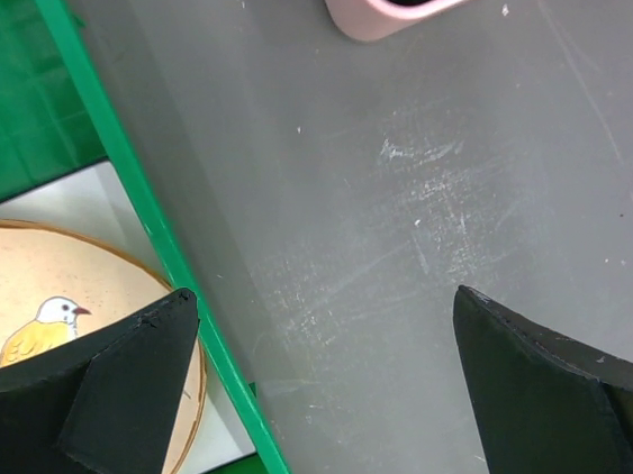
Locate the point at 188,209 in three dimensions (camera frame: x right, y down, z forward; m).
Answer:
(-0.085, -0.018, 0.291)

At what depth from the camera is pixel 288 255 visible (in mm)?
307

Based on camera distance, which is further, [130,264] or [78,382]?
[130,264]

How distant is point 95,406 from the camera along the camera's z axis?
0.279ft

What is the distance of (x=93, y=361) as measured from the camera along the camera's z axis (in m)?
0.086

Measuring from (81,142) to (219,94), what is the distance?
0.294 feet

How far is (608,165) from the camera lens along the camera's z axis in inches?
13.37

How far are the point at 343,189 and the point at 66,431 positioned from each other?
0.248 m

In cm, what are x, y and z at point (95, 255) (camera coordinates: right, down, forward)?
(-12.6, 1.1, 25.0)

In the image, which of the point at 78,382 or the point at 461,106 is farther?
the point at 461,106

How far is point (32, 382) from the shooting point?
0.072 metres

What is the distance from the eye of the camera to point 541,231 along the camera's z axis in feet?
1.110

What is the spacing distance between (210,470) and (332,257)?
6.61 inches

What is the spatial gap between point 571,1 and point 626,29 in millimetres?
51

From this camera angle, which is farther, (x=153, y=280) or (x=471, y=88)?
(x=471, y=88)

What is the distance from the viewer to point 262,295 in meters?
0.308

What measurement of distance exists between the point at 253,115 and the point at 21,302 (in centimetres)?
18.0

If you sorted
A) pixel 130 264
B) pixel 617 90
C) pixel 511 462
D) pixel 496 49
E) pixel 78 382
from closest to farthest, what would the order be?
pixel 78 382 → pixel 511 462 → pixel 130 264 → pixel 496 49 → pixel 617 90

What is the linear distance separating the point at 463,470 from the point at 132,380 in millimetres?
348

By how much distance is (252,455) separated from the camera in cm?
29.5

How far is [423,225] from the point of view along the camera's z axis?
321 mm

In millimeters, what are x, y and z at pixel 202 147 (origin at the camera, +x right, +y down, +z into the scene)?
(-74, -58, 286)

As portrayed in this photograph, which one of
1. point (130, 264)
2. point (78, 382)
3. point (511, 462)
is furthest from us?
point (130, 264)
